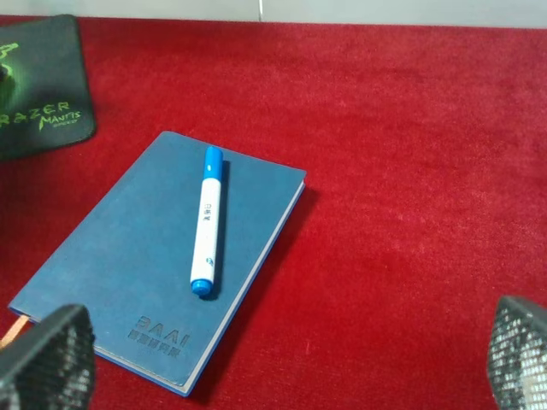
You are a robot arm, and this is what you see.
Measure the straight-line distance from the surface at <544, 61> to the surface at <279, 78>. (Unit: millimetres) 298 mm
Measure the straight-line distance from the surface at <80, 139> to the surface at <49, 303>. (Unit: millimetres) 193 mm
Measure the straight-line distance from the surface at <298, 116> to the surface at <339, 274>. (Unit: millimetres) 195 mm
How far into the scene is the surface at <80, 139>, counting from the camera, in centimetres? 51.8 cm
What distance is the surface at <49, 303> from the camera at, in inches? 15.3 in
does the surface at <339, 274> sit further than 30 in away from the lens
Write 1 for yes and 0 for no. 0
